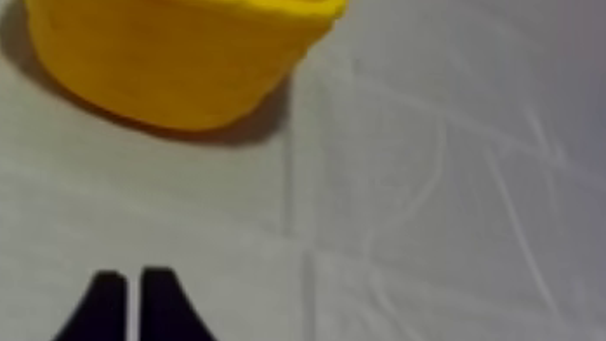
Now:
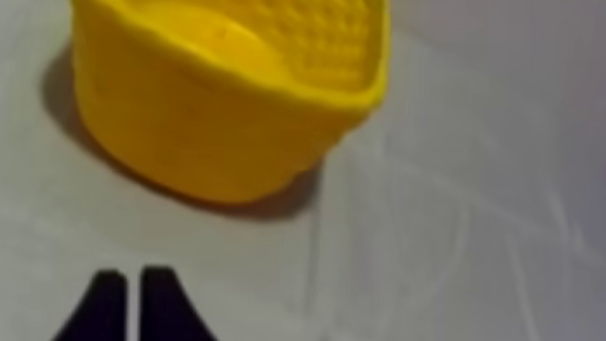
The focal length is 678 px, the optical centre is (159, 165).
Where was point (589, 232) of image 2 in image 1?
[570, 146]
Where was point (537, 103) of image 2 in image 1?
[505, 23]
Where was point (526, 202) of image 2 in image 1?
[504, 118]
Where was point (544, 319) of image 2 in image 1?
[533, 232]
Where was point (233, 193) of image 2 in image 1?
[200, 120]
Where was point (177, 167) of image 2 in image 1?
[140, 96]
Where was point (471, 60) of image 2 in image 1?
out of view
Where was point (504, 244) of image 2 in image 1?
[485, 159]
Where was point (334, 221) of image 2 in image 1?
[308, 144]
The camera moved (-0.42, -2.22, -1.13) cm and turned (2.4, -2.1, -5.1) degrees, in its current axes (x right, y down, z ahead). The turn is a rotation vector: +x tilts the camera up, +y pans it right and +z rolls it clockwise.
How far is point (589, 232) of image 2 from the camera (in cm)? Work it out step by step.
Same point in image 1: (570, 146)
Lens distortion: too large to triangulate
Estimated depth ≈ 51.6 cm
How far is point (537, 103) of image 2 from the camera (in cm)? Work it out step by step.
Same point in image 1: (505, 23)
Lens distortion: too large to triangulate
Estimated depth ≈ 63.3 cm
